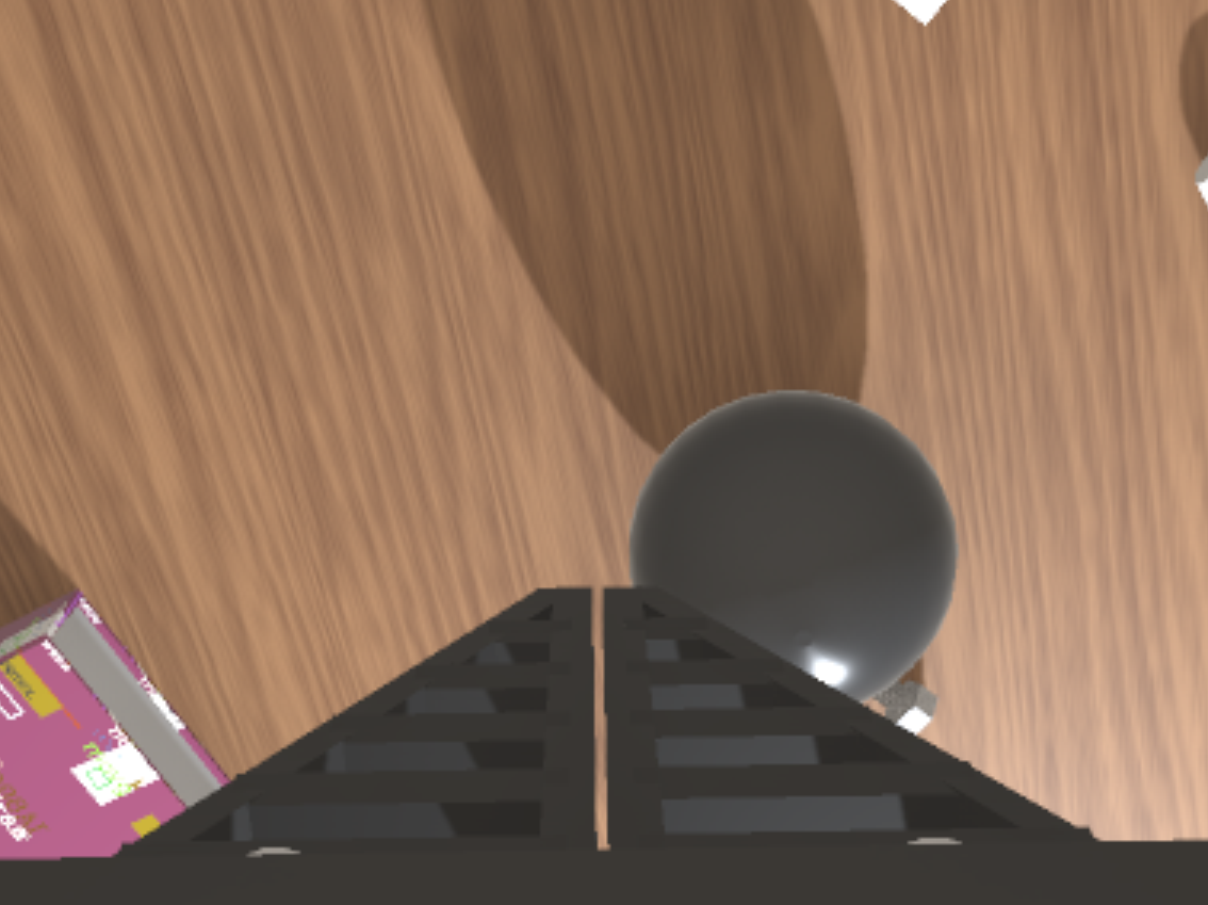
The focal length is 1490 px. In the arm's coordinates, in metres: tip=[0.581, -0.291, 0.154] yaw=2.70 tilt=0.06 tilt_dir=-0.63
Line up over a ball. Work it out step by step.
Ball: at (803, 535)
Going straight down, the gripper lands at: (635, 171)
Gap right in the image ≈ 0.028 m
Gap up in the image ≈ -0.044 m
Image right, in the arm's axes = (cos(yaw), sin(yaw)) = (cos(2.70), sin(2.70)) = (-0.904, 0.427)
Image up, in the arm's axes = (-sin(yaw), cos(yaw)) = (-0.427, -0.904)
Move = gap right × image right + gap up × image up = 0.028 × (-0.904, 0.427) + (-0.044) × (-0.427, -0.904) = (-0.007, 0.052) m
Target = tip + move = (0.581, -0.291) + (-0.007, 0.052) = (0.574, -0.239) m
Distance to move = √((-0.007)² + 0.052²) = 0.052 m
Lined up before moving (within 0.02 m)? 0.052 ≥ 0.02, so no
